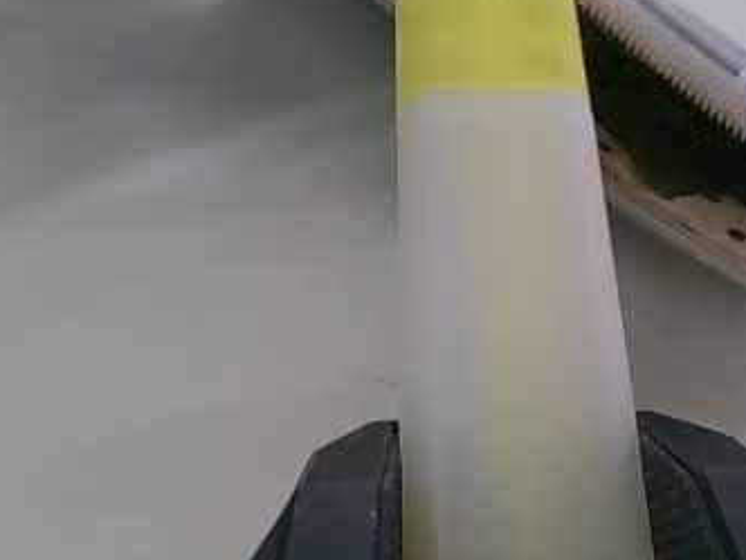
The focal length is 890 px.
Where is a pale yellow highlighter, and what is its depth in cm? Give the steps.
Location: (517, 358)
Endpoints: (409, 343), (622, 337)
Size in the image = sqrt((622 - 409)**2 + (343 - 337)**2) = 213 px
Real size ~ 2.3 cm
Distance = focal length * real size / size in the image = 890 * 2.3 / 213 = 9.6 cm
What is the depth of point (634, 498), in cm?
8.4
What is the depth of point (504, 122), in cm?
10.2
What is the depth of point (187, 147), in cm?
20.0
